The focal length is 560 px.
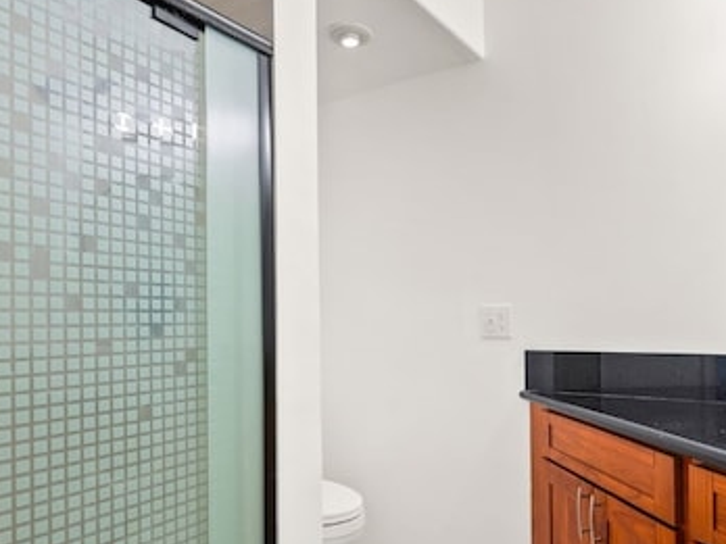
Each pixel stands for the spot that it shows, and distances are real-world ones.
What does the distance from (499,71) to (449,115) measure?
0.23 m

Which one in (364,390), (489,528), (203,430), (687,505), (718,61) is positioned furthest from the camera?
(364,390)

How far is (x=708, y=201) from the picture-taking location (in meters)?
1.51

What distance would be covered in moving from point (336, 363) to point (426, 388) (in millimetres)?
450

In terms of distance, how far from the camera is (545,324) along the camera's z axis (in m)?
1.81

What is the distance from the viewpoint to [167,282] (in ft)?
3.84

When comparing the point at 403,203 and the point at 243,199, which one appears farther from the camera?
the point at 403,203

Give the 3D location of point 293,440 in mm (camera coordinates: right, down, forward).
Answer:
(-155, 401, 1325)

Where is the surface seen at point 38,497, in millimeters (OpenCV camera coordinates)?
(-509, 366, 962)

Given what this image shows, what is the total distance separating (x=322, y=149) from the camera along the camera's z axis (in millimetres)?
2483

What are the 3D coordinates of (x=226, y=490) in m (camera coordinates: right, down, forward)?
(-0.28, 0.47, 1.22)

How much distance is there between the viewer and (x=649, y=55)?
166cm

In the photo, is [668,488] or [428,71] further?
[428,71]

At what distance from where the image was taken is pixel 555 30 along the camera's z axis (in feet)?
6.13

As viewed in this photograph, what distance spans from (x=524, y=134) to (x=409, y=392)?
1037mm

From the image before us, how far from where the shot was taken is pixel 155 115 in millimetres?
1188

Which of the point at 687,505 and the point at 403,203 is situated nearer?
the point at 687,505

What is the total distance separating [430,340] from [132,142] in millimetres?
1253

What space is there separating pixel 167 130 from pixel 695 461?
4.03ft

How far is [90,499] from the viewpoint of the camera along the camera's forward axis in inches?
40.3

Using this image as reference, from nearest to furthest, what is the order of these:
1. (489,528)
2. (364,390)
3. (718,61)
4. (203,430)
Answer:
(203,430) < (718,61) < (489,528) < (364,390)

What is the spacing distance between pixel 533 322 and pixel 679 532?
0.90m

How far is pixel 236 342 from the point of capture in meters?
1.26
